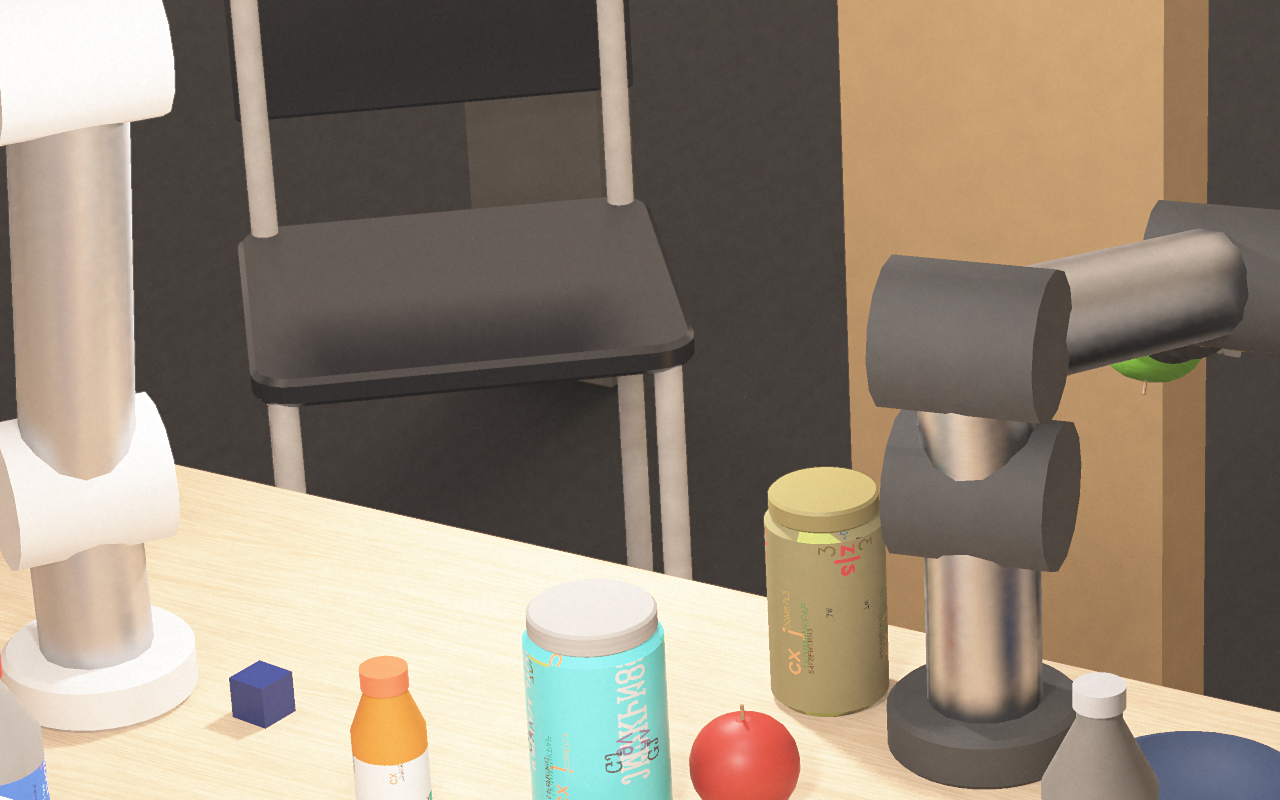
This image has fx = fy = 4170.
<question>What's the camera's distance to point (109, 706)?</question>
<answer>The z-distance from the camera to point (109, 706) is 275 centimeters.</answer>
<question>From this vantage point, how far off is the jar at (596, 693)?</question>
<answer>The estimated depth of the jar at (596, 693) from the camera is 252 centimeters.</answer>
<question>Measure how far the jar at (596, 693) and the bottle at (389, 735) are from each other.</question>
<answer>As the crow flies, the jar at (596, 693) to the bottle at (389, 735) is 13 centimeters.</answer>
